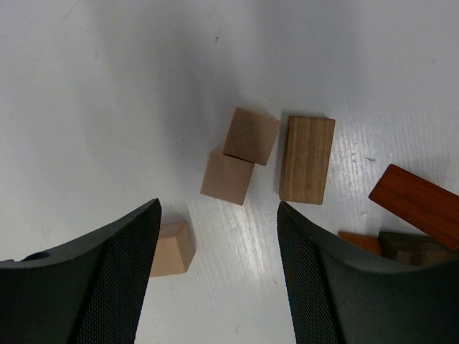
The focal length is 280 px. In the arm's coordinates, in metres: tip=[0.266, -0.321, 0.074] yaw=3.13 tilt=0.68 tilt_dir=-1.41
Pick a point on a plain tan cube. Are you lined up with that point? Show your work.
Plain tan cube: at (252, 132)
Where the gripper would land if lowered vertically: (227, 188)
Offset right in the picture: about 0.016 m
Offset up in the picture: about 0.037 m
Picture right, in the arm's axes = (cos(yaw), sin(yaw)) = (cos(3.13), sin(3.13)) = (-1.000, 0.012)
Picture up, in the arm's axes = (-sin(yaw), cos(yaw)) = (-0.012, -1.000)
Move = offset right * picture right + offset up * picture up = 0.016 * (-1.000, 0.012) + 0.037 * (-0.012, -1.000) = (-0.016, -0.037) m
Target = tip + move = (0.266, -0.321) + (-0.016, -0.037) = (0.250, -0.358) m
Distance to move = sqrt((-0.016)^2 + (-0.037)^2) = 0.040 m
Lined up (within 0.02 m)? 0.040 >= 0.02, so no
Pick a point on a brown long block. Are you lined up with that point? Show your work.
Brown long block: at (310, 135)
Where the gripper would land if lowered vertically: (227, 188)
Offset right in the picture: about 0.053 m
Offset up in the picture: about 0.035 m
Picture right, in the arm's axes = (cos(yaw), sin(yaw)) = (cos(3.13), sin(3.13)) = (-1.000, 0.012)
Picture up, in the arm's axes = (-sin(yaw), cos(yaw)) = (-0.012, -1.000)
Move = offset right * picture right + offset up * picture up = 0.053 * (-1.000, 0.012) + 0.035 * (-0.012, -1.000) = (-0.053, -0.034) m
Target = tip + move = (0.266, -0.321) + (-0.053, -0.034) = (0.213, -0.355) m
Distance to move = sqrt((-0.053)^2 + (-0.034)^2) = 0.063 m
Lined up (within 0.02 m)? 0.063 >= 0.02, so no
